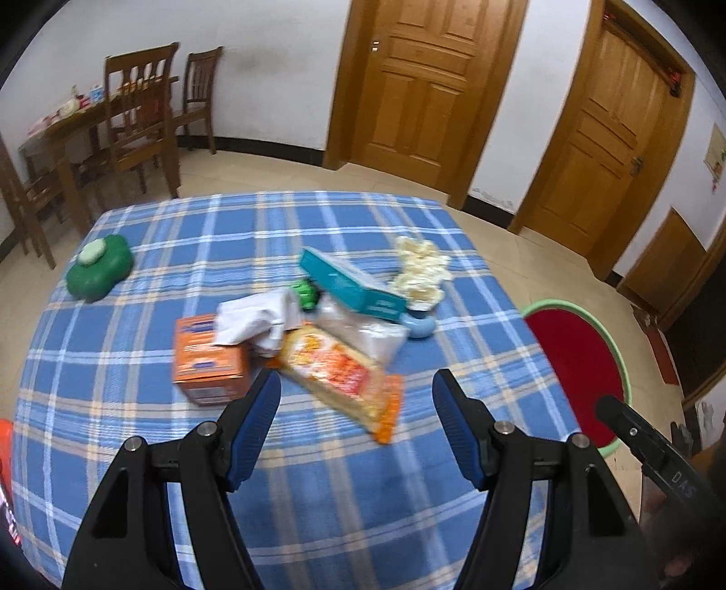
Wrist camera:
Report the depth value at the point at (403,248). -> 260 millimetres
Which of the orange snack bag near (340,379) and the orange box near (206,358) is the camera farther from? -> The orange snack bag
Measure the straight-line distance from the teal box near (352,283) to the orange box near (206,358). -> 105 millimetres
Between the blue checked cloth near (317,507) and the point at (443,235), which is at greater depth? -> The point at (443,235)
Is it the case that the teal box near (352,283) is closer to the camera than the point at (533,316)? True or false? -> True
